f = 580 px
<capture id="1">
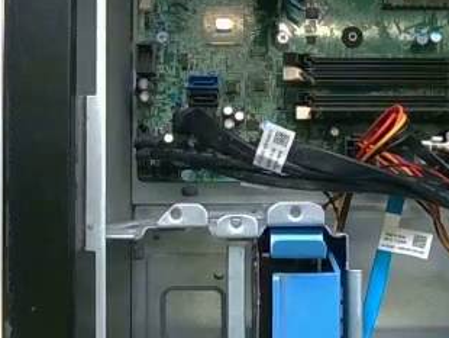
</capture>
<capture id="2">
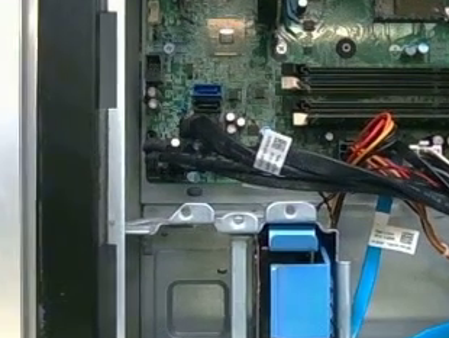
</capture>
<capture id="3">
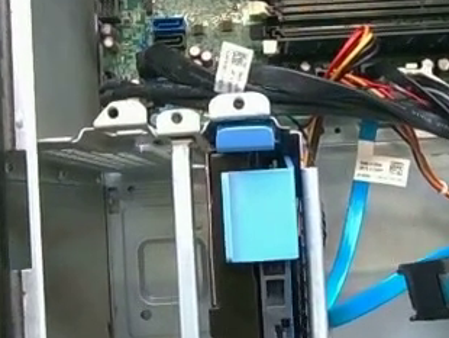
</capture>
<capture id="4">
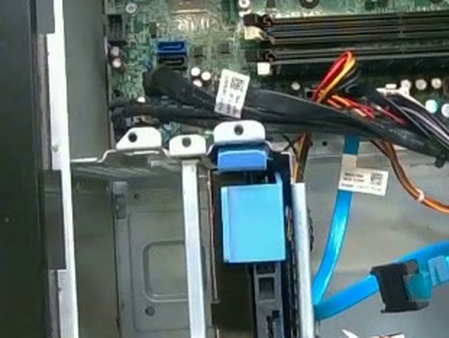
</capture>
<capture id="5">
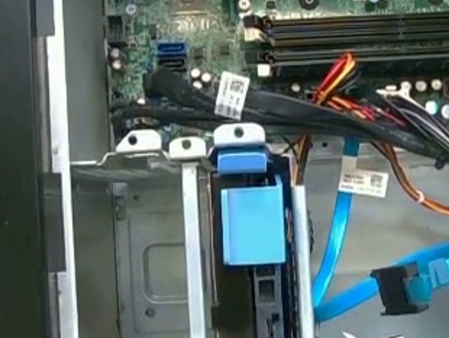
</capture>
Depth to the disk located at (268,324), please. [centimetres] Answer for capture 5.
Approximately 19.9 centimetres.
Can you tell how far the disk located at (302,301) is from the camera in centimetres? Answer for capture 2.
Its depth is about 19.6 centimetres.
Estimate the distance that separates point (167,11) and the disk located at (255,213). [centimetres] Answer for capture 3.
approx 18.1 centimetres
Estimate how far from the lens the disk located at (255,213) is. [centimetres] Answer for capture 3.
That's 16.4 centimetres.
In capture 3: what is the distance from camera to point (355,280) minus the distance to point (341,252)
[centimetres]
Point (355,280) sits 6.0 centimetres further back.
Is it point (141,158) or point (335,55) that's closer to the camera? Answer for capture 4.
Point (141,158), it seems.
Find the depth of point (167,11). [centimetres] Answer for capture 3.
Its depth is about 31.1 centimetres.
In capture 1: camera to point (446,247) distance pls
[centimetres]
Roughly 29.8 centimetres from the viewpoint.
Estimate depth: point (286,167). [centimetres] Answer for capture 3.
Maybe 17.0 centimetres.
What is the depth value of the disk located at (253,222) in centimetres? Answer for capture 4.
Approximately 19.5 centimetres.
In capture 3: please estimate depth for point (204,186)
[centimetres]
It's roughly 17.1 centimetres from the lens.
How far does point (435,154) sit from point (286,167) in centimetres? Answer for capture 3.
approx 17.0 centimetres
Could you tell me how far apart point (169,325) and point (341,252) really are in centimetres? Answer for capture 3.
They're about 11.4 centimetres apart.
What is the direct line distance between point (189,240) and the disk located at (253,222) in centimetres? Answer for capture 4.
My estimate is 2.3 centimetres.
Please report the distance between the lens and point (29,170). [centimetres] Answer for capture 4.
Maybe 18.2 centimetres.
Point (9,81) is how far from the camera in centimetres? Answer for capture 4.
About 18.4 centimetres.
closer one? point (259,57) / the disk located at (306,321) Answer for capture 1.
The disk located at (306,321), I think.
